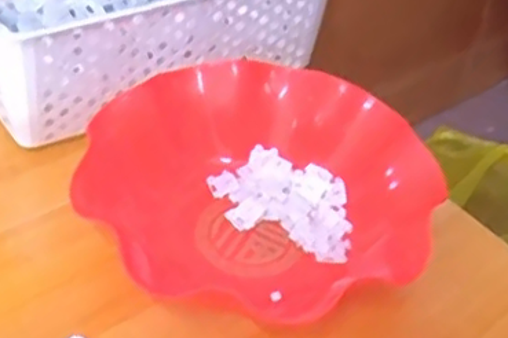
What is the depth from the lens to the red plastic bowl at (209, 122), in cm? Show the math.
Edge pixels: (70, 190), (447, 190)
True size across the view ≈ 25.6 cm
Size in pixels = 447 − 70 = 377 px
Focal length ≈ 800 px
Depth = focal length × true size ÷ size in pixels = 800 × 25.6 ÷ 377 = 54.3 cm
